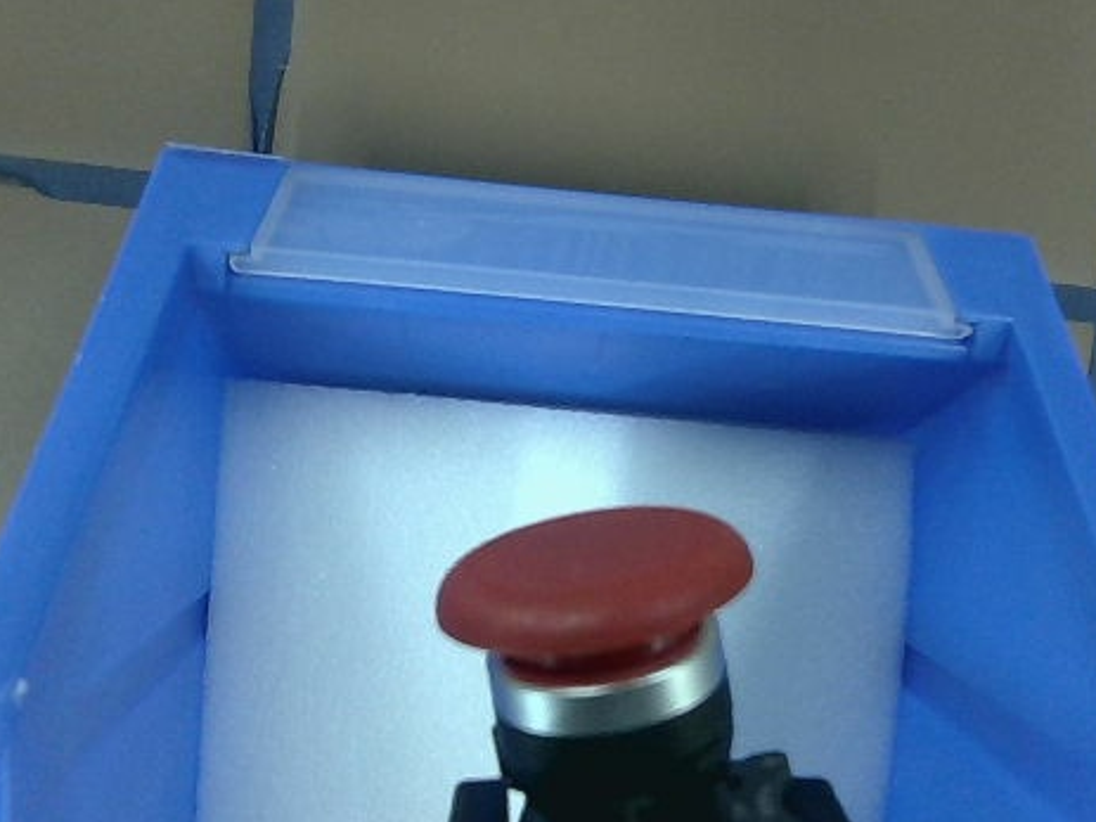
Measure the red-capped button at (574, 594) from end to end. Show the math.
Actual size: about 3.9 cm
Opposite edges: (441, 594), (737, 594)
Size in the image = 737 - 441 = 296 px
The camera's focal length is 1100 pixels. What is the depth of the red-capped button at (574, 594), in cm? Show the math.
Depth = focal length * actual size / size in the image = 1100 * 3.9 / 296 = 14.5 cm
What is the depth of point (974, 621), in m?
0.244
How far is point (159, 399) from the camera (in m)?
0.215
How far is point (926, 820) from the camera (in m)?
0.261
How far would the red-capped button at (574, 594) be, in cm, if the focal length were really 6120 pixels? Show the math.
Depth = focal length * actual size / size in the image = 6120 * 3.9 / 296 = 80.6 cm
